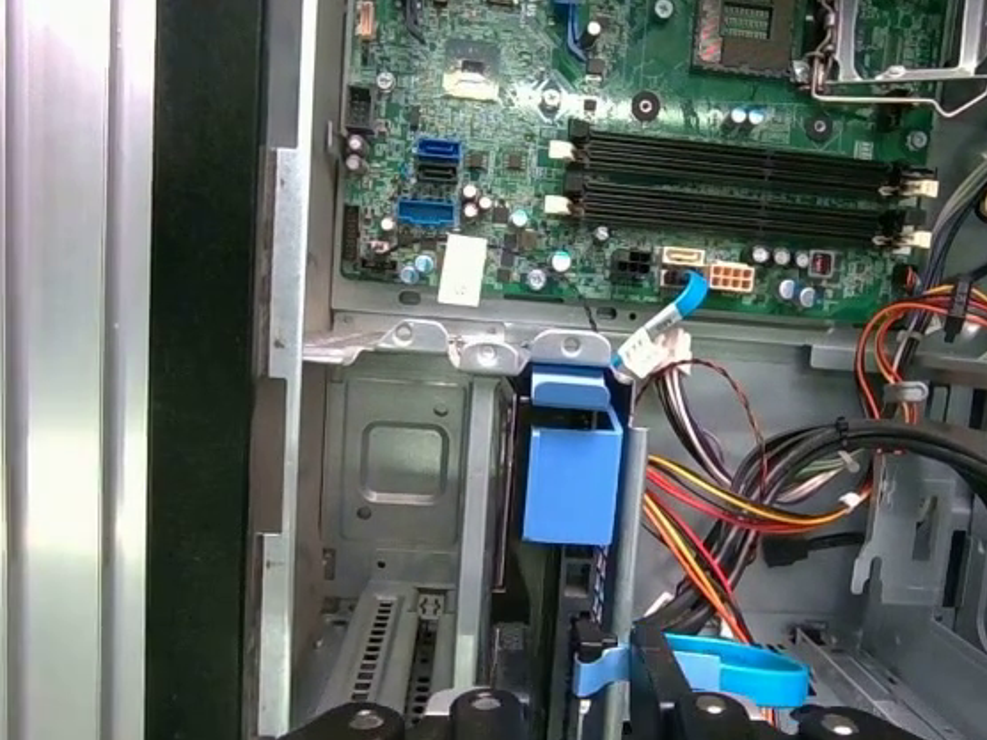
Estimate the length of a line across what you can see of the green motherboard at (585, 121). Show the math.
Real size ≈ 23.9 cm
Endpoints: (348, 105), (927, 145)
Size in the image = √((927 − 348)² + (145 − 105)²) = 580 px
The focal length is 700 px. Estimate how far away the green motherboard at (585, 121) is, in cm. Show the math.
Depth = focal length × real size ÷ size in the image = 700 × 23.9 ÷ 580 = 28.8 cm
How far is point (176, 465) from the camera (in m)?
0.132
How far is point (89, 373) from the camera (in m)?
0.296
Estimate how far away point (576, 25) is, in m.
0.274
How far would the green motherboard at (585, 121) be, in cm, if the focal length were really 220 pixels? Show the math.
Depth = focal length × real size ÷ size in the image = 220 × 23.9 ÷ 580 = 9.1 cm
